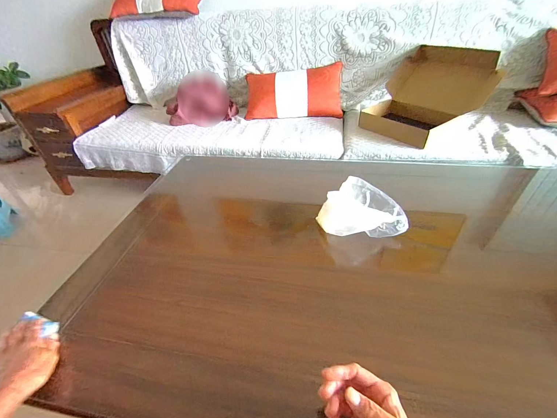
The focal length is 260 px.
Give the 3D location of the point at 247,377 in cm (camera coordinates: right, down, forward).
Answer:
(-4.8, 26.3, 40.1)

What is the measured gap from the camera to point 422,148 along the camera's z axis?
1128 millimetres

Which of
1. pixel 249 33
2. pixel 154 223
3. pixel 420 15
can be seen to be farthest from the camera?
pixel 249 33

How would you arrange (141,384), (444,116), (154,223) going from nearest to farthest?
(141,384), (154,223), (444,116)

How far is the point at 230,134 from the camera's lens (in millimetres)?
1358

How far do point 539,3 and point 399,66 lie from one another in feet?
2.001

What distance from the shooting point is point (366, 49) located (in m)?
1.422

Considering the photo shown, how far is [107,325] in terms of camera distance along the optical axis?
0.458 meters

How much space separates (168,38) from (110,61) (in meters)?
0.639

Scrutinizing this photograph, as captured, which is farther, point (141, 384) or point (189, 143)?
point (189, 143)

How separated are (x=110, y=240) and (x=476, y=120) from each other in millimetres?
1683

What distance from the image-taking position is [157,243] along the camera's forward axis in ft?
2.011

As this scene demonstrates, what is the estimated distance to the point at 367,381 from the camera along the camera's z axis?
0.307 metres

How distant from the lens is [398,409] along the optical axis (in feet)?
0.948

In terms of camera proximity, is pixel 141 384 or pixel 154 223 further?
pixel 154 223

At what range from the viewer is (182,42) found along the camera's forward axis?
1.579 metres

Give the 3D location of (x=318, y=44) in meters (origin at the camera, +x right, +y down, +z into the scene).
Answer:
(0.230, -0.940, 1.467)

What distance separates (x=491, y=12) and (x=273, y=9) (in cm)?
109.1

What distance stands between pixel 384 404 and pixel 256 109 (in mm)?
1508

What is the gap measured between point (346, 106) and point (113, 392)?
5.460 ft

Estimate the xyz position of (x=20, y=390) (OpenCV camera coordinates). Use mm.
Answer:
(-346, 243, 345)

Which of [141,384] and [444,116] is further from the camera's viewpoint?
[444,116]

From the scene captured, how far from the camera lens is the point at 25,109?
4.629ft
